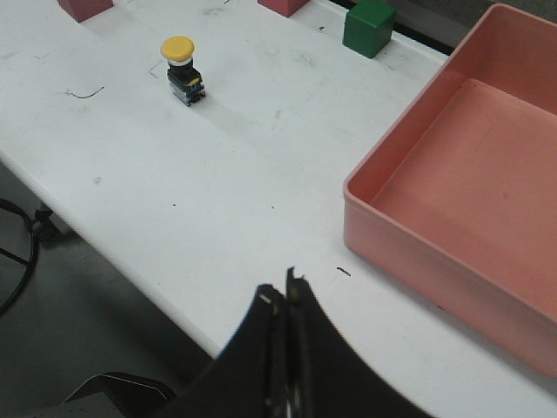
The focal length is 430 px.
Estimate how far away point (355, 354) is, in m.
0.079
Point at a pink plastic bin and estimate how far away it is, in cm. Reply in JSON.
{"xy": [451, 199], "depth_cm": 45.8}
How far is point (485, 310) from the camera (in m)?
0.346
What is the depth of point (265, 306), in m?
0.096
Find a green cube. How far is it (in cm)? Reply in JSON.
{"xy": [370, 21], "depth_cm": 54.2}
